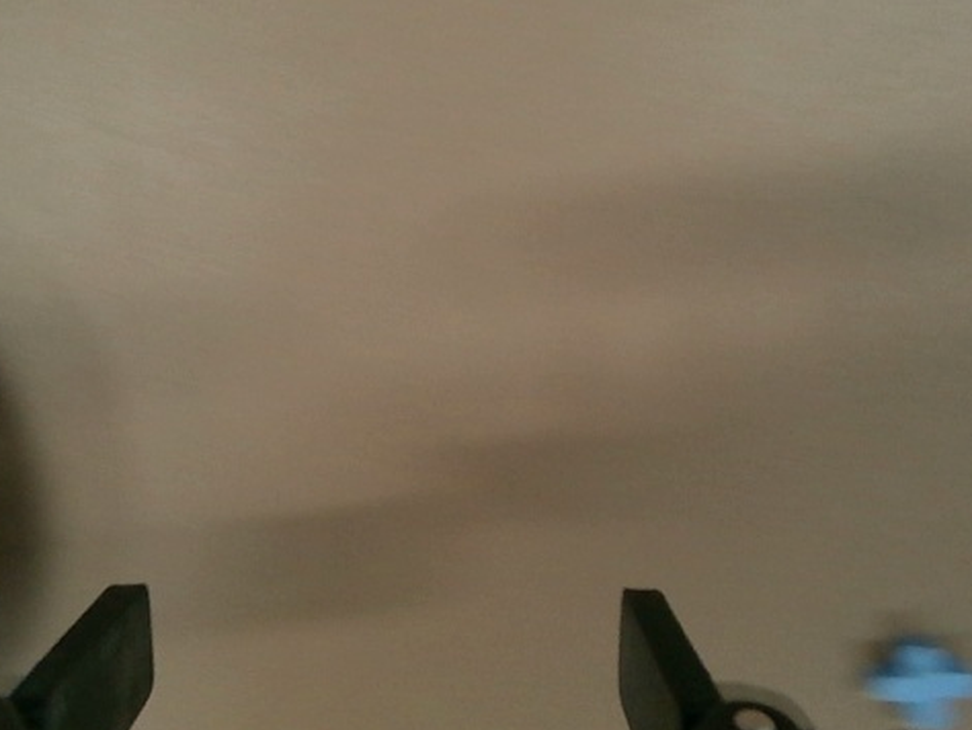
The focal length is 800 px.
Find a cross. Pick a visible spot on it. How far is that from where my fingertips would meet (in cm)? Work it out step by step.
Where the fingertips would meet: pixel (385, 633), depth: about 16.4 cm
Cross: pixel (923, 677), depth: about 24.2 cm
Ahead = object depth - fingertip depth = 24.2 - 16.4 = 7.8 cm
Right of the fingertips: about 16.0 cm
Down from the fingertips: about 4.4 cm
Distance = sqrt(ahead^2 + right^2 + down^2) = sqrt(7.8^2 + 16.0^2 + 4.4^2) = 18.3 cm
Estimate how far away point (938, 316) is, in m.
0.228
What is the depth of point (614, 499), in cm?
24.3
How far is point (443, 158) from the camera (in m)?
0.226
